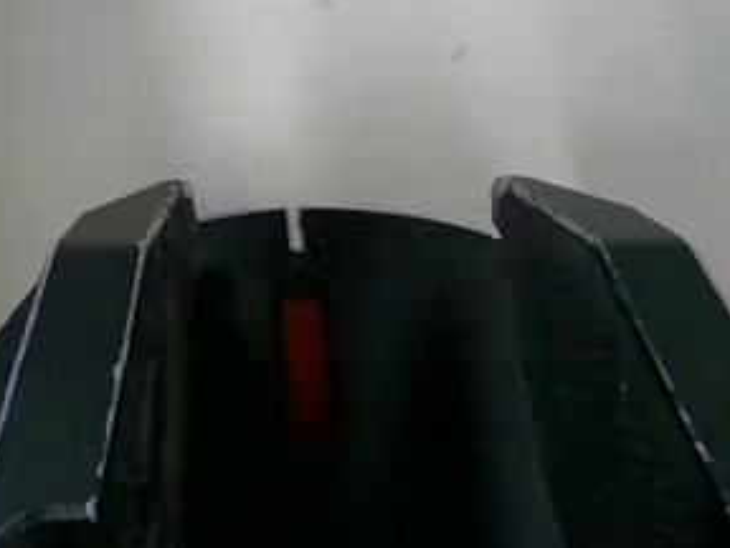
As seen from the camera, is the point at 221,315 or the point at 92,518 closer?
the point at 92,518

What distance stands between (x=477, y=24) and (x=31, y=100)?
0.206ft

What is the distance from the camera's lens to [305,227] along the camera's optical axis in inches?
4.78

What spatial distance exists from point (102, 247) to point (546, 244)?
0.037m

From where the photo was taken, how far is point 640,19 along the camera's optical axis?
14.3 centimetres

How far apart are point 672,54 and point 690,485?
9.2 centimetres

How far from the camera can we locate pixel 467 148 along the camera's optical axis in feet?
0.437

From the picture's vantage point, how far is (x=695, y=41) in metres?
0.143

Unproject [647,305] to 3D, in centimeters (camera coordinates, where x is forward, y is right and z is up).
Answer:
(7.1, 1.9, -0.2)

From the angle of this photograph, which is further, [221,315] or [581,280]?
[221,315]

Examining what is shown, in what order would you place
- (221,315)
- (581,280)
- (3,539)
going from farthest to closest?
(221,315) → (581,280) → (3,539)

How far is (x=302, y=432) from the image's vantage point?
10.3 centimetres

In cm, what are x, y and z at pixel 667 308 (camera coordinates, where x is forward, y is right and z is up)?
(7.1, 2.0, -0.2)

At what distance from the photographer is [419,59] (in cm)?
13.6

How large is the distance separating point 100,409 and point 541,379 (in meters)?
0.045

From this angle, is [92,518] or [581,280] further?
[581,280]

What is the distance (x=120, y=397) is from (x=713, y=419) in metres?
0.037

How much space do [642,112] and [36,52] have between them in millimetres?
83

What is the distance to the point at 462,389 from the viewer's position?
4.11 inches

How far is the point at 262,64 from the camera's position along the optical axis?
13.3cm

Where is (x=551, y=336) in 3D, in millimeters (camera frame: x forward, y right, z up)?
(87, 15, -5)

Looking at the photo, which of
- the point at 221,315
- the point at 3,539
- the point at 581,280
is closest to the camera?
the point at 3,539

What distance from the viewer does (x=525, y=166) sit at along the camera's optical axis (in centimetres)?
13.4
